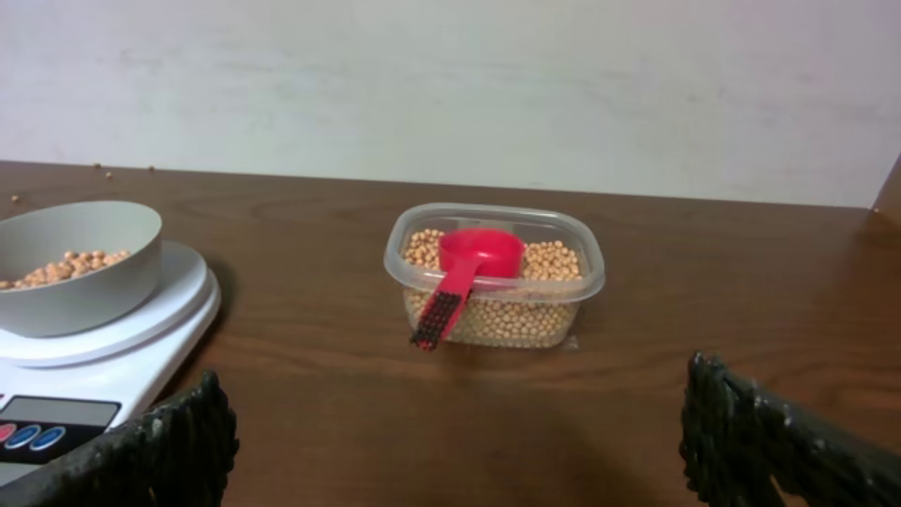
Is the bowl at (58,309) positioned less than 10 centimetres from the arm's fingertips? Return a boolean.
False

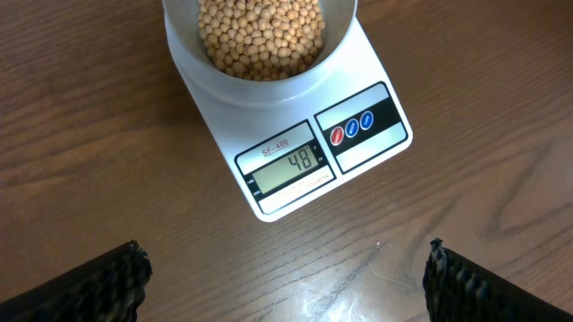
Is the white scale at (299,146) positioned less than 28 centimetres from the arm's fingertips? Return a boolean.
True

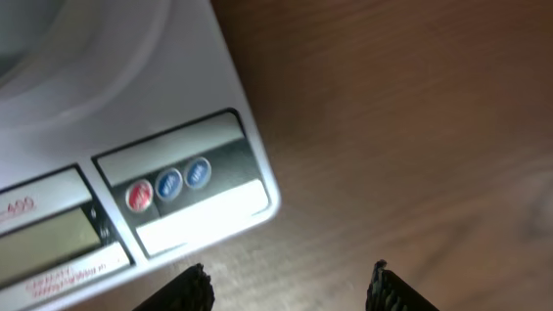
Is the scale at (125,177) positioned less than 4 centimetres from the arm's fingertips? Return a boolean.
False

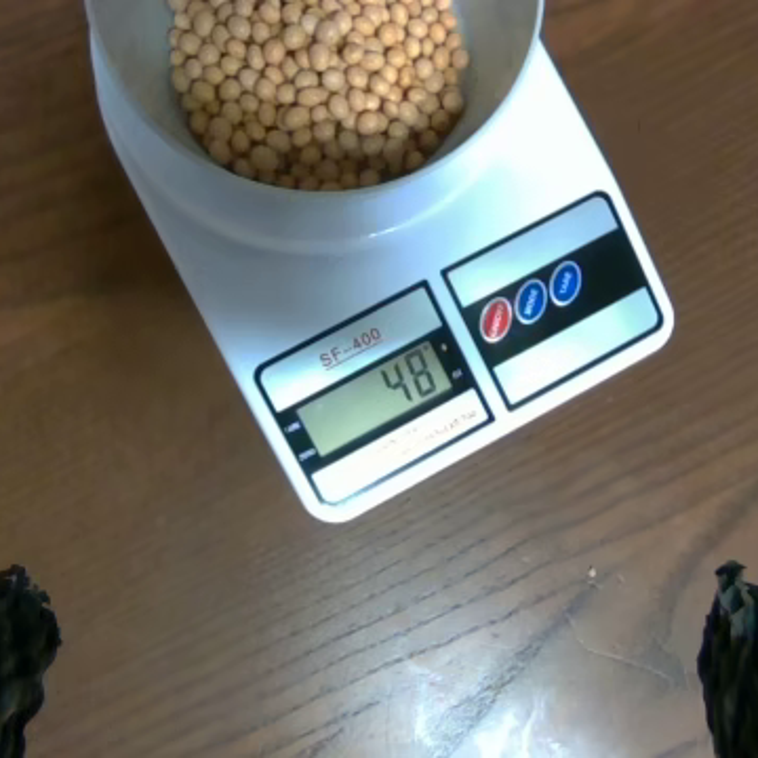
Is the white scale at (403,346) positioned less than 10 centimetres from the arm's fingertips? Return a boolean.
False

